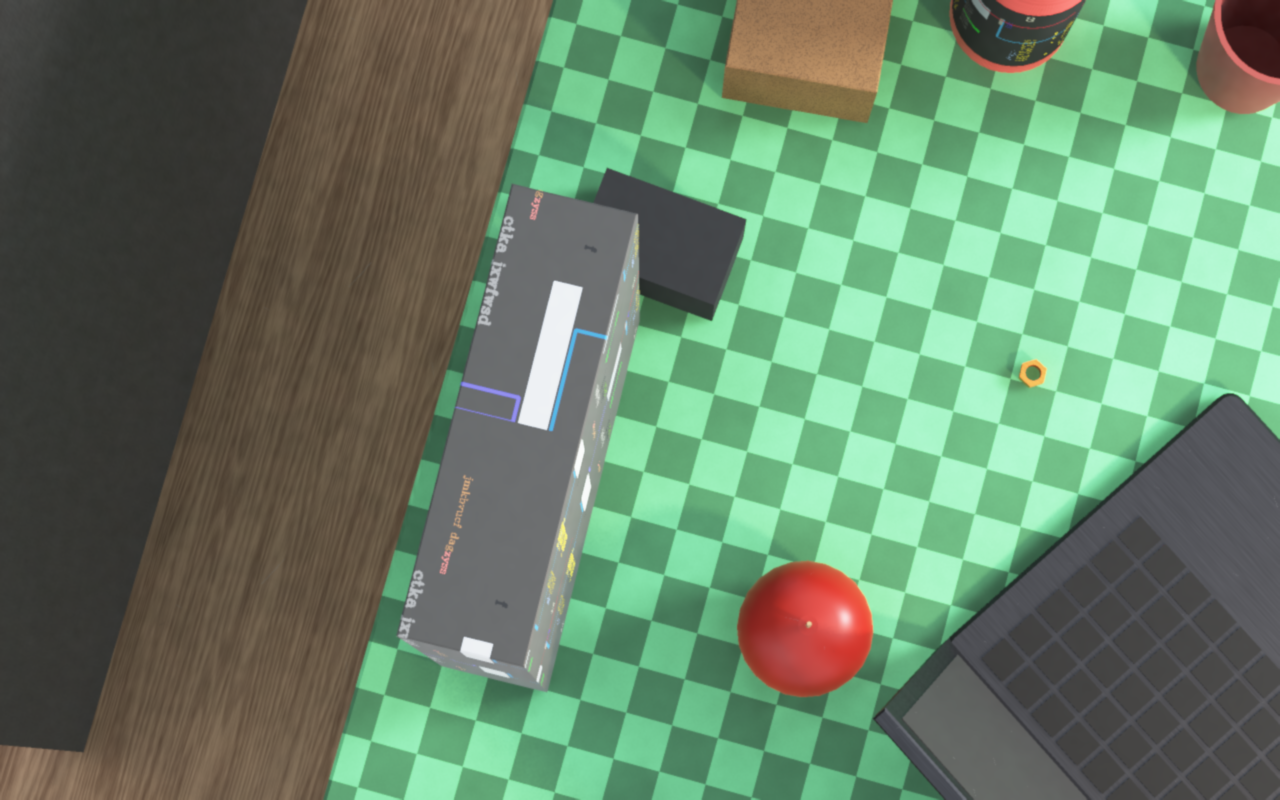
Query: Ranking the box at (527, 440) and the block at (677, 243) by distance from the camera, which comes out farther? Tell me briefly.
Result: The block is further away.
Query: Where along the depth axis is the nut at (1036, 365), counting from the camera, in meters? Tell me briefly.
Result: Close to 1.60 m.
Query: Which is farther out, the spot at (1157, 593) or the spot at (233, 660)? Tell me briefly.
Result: the spot at (233, 660)
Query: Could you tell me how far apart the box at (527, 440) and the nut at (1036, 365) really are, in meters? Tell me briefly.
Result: Close to 0.39 m.
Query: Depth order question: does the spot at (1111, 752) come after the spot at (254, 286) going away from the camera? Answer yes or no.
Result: no
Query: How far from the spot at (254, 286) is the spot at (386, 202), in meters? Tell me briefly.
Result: About 0.13 m apart.
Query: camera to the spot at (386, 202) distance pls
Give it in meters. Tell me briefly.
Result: Approximately 2.57 m.
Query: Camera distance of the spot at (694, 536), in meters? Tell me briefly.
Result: It's roughly 1.60 m from the lens.
